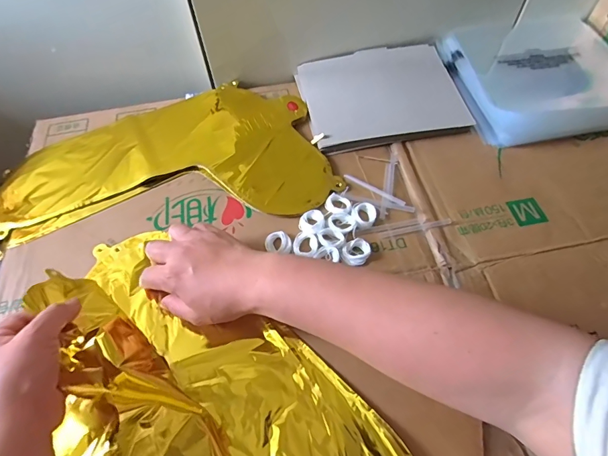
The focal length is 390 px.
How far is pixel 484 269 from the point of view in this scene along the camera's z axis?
40.9cm

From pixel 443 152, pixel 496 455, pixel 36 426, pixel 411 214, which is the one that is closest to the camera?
pixel 36 426

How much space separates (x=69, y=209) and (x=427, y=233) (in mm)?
420

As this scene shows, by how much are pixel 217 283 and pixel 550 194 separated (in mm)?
394

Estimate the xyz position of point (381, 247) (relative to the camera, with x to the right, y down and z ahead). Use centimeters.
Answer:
(8.3, 2.0, 42.5)

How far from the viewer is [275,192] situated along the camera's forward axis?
1.499 ft

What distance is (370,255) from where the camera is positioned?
0.418 meters

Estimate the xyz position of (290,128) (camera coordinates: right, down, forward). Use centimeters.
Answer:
(-1.7, -12.7, 50.0)

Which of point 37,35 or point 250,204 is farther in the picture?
point 37,35

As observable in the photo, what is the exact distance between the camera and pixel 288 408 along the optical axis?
13.41 inches

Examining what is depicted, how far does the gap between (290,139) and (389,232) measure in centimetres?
16.9

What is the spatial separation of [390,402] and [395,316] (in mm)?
115

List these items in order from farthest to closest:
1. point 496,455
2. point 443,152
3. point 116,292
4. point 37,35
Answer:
point 37,35, point 443,152, point 116,292, point 496,455

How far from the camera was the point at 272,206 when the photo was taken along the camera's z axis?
45.0cm

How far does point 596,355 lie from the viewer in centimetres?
22.5

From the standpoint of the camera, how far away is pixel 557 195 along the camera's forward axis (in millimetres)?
463

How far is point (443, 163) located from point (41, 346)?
44.5 centimetres

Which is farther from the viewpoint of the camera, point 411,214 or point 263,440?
point 411,214

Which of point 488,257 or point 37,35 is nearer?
point 488,257

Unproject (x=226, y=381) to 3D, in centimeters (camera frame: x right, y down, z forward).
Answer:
(-7.0, 13.8, 34.9)

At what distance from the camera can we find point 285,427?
0.333 metres

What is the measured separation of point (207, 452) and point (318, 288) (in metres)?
0.155

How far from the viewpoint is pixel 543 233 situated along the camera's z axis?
42.9 centimetres
